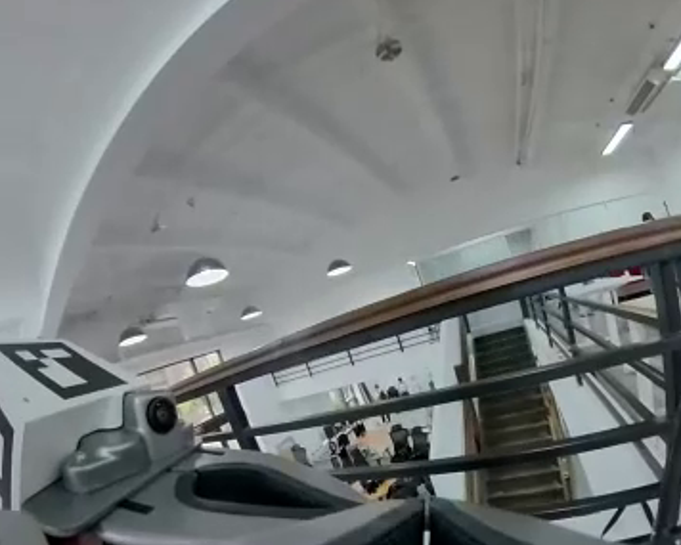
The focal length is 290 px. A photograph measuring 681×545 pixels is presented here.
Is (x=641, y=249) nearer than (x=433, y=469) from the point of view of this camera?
Yes

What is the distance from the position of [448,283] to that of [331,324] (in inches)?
11.18

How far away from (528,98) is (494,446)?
5.369 metres

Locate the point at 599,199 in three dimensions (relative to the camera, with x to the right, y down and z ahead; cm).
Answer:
(491.6, -184.5, 444.9)

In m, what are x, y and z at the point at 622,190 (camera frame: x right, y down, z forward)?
(5.284, -2.100, 4.160)

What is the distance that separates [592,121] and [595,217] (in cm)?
190.5

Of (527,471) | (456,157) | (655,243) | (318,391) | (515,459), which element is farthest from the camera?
(318,391)

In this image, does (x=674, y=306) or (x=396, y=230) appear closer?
(x=674, y=306)

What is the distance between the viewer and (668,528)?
5.15 inches

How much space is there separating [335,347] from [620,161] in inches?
269.06

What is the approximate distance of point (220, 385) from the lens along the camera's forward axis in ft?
2.952

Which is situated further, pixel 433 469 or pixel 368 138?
pixel 368 138

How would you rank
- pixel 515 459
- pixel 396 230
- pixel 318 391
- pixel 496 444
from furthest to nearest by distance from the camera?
pixel 318 391
pixel 396 230
pixel 496 444
pixel 515 459

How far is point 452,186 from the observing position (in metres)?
5.983

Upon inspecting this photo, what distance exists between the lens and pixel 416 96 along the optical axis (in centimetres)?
366.7

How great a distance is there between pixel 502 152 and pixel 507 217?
4.370 ft

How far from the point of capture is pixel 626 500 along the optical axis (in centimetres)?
29.3

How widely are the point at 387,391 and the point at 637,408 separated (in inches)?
269.89

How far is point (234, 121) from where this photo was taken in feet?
11.149

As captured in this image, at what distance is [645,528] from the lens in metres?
0.312

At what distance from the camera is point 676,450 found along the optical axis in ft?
0.556

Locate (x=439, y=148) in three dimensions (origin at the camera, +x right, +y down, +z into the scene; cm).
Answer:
(159.5, -225.2, 495.3)

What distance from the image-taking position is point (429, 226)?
252.67 inches
